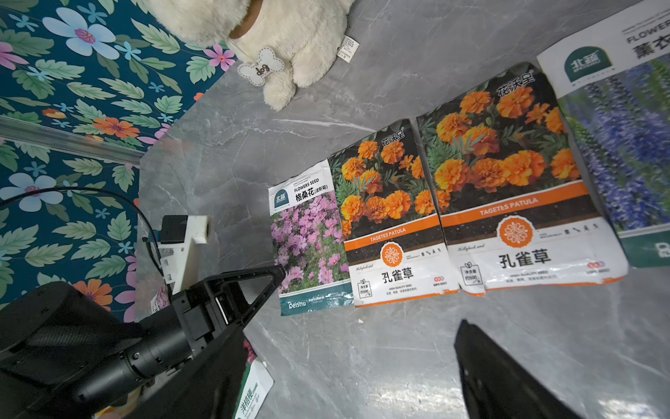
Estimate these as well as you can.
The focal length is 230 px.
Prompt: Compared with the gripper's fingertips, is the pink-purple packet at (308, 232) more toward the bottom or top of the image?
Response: The pink-purple packet at (308, 232) is closer to the top edge than the gripper's fingertips.

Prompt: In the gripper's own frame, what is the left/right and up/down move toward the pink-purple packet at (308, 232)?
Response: Go 5.0 cm left and 8.5 cm down.

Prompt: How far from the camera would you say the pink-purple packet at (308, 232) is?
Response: 31.7 cm.

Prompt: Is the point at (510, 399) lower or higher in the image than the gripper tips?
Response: In the image, the point at (510, 399) appears lower than the gripper tips.

